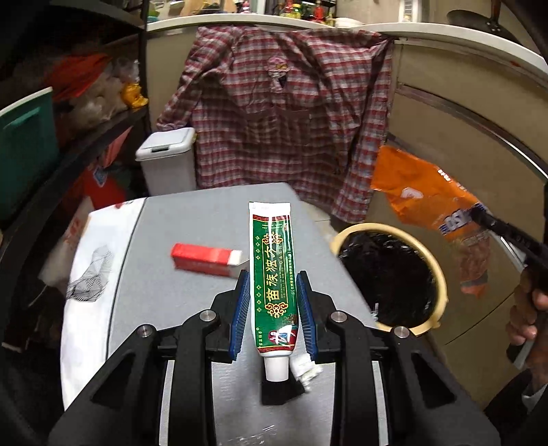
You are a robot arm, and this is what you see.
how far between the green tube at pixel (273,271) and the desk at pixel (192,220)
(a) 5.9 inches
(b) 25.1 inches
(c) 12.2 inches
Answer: c
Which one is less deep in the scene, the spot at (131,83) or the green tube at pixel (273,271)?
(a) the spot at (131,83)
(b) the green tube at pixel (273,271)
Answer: b
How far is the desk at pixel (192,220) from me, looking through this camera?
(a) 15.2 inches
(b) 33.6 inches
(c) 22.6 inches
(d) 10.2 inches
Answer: a
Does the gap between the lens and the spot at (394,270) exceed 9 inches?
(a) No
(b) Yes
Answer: b
